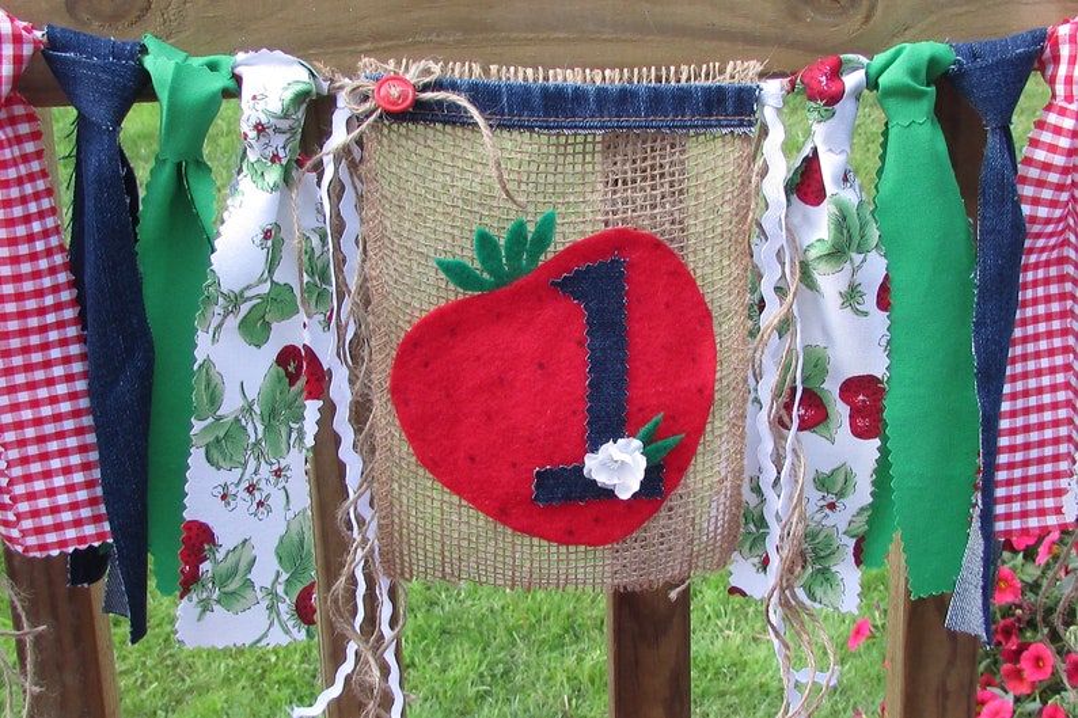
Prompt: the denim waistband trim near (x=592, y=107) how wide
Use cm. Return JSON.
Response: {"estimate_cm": 2.3}

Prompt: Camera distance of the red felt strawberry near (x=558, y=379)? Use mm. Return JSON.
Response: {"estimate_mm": 937}

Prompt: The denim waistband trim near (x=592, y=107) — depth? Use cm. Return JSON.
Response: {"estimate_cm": 91.4}

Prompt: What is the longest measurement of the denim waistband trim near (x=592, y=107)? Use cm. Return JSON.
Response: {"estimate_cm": 18.4}

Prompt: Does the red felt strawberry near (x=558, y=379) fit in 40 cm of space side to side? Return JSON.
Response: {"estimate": true}

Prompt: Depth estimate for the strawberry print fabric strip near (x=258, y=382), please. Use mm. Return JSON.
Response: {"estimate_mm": 954}

